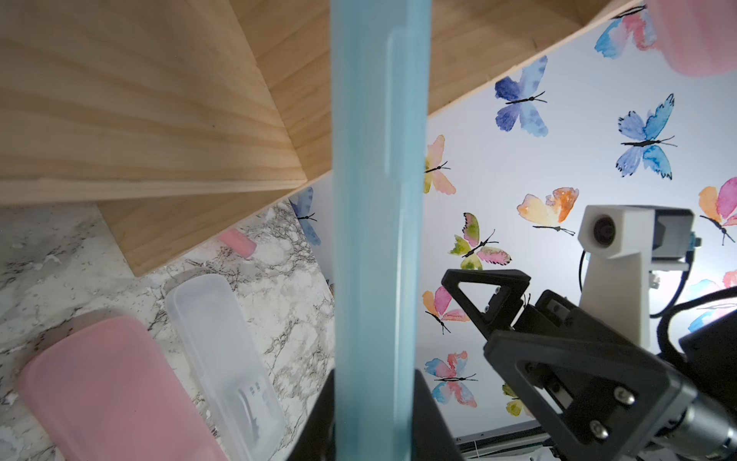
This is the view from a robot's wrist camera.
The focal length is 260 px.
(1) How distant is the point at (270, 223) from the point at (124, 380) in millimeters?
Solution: 321 mm
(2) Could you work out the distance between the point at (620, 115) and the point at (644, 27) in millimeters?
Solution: 142 mm
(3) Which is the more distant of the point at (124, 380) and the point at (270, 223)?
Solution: the point at (270, 223)
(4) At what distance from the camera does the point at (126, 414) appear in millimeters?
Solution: 218 mm
